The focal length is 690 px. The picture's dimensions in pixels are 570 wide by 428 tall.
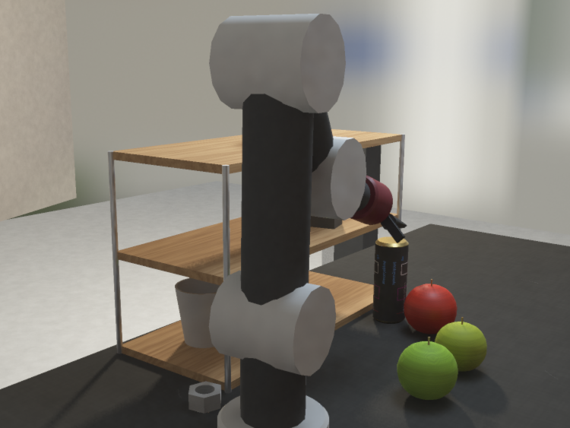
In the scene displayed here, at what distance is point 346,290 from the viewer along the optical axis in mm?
1246

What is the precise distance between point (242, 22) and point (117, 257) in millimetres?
433

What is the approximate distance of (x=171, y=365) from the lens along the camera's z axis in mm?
941

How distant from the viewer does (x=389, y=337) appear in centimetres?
106.3

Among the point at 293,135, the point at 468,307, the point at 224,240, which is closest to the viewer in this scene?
the point at 293,135

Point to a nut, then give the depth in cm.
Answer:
[204, 397], 82.8 cm

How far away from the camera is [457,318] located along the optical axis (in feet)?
3.75

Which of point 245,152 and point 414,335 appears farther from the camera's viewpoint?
point 414,335

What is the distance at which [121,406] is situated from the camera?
847 mm

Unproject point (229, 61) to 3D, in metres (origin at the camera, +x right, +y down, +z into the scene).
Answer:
(-0.053, -0.146, 0.660)

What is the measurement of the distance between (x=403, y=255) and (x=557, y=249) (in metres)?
0.64

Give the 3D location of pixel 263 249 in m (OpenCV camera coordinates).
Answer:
(-0.021, 0.035, 0.687)

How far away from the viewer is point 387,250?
3.581ft

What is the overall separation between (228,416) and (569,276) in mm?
890

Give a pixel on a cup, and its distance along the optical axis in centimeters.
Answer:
[195, 310], 97.2 centimeters

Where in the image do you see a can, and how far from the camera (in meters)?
(390, 280), 1.100 meters

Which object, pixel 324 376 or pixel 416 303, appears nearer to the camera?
pixel 324 376

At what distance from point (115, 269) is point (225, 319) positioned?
31.4cm

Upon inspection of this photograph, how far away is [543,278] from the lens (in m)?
1.36

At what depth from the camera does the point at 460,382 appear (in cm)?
91.8
